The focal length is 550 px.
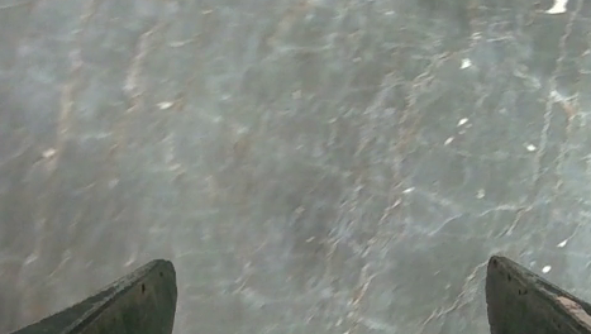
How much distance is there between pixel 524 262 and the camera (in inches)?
9.51

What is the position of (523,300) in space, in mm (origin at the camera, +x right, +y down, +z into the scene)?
(49, 29, 114)

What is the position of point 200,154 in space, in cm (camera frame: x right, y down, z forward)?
(-4.9, -0.6, 29.2)

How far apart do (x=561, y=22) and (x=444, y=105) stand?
0.06 meters

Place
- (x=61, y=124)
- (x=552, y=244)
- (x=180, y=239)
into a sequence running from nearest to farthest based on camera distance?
1. (x=552, y=244)
2. (x=180, y=239)
3. (x=61, y=124)

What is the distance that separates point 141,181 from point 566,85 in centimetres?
21.9

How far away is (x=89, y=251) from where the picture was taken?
31.5 cm

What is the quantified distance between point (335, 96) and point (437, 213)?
0.07 metres

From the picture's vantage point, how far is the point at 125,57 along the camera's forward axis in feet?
1.00

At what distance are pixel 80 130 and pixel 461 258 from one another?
0.22m

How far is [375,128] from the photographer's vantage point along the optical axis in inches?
10.35

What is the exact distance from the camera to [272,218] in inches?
11.02

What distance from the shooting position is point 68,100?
0.32 m

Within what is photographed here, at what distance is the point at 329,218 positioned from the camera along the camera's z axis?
27.0 cm

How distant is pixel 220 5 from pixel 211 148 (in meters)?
0.07

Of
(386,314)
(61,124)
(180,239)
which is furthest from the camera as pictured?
(61,124)

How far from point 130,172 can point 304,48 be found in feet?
0.38

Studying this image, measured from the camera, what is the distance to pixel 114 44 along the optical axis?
307 mm

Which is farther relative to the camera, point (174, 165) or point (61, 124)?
point (61, 124)

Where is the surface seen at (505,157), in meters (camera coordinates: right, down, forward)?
(0.096, -0.004, 0.244)

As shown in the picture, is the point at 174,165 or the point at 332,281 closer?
the point at 332,281

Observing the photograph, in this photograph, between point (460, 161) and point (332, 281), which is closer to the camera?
point (460, 161)

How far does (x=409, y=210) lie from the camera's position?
0.26m
